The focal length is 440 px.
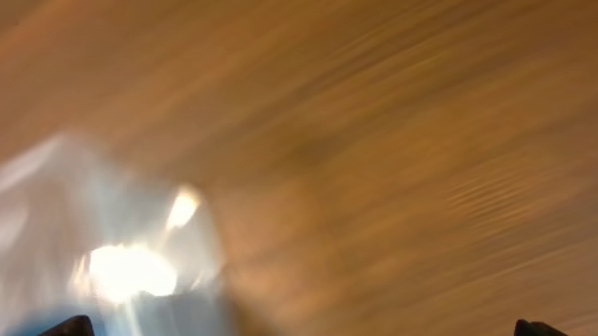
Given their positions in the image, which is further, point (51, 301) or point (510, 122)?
point (51, 301)

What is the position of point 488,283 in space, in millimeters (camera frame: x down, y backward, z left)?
(78, -287, -129)

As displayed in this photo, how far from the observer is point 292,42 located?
0.356m

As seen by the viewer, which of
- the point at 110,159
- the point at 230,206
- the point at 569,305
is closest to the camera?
the point at 569,305

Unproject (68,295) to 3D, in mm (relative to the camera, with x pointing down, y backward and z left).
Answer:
(115, -396, 208)

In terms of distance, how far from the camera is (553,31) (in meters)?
0.294

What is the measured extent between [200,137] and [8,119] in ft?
0.733

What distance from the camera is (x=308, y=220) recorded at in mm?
333

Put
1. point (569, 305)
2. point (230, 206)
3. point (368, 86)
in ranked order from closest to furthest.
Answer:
point (569, 305)
point (368, 86)
point (230, 206)

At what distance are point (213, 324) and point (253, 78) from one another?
7.99 inches

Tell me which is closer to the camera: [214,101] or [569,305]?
[569,305]

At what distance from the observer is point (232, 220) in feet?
1.159

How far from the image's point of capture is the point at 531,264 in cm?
28.0

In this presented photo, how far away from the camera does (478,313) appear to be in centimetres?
28.7

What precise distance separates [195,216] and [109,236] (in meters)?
0.089

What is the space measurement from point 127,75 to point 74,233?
0.153 m

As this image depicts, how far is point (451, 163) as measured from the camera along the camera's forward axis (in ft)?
0.999

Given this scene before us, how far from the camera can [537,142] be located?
0.288 m

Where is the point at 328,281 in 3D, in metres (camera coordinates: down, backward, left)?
(0.085, -0.322, -0.022)

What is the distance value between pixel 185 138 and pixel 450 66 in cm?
22.2

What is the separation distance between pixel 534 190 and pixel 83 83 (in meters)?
0.399

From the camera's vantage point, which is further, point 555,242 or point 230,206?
point 230,206

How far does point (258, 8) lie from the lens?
0.370m
